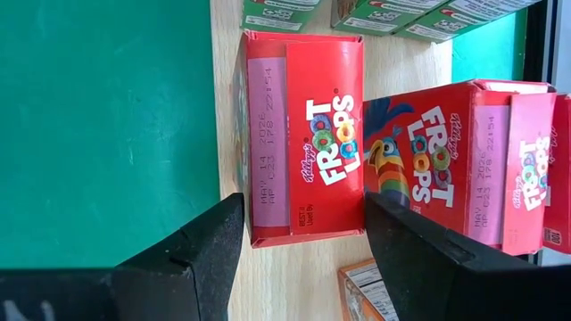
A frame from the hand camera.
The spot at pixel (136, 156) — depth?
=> roughly 0.240 meters
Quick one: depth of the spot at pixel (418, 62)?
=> roughly 0.234 meters
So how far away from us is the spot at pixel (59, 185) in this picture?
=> roughly 0.230 meters
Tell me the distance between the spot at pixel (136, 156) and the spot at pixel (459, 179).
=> roughly 0.230 meters
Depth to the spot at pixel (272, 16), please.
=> roughly 0.177 meters
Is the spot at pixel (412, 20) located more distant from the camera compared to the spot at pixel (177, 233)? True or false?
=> true
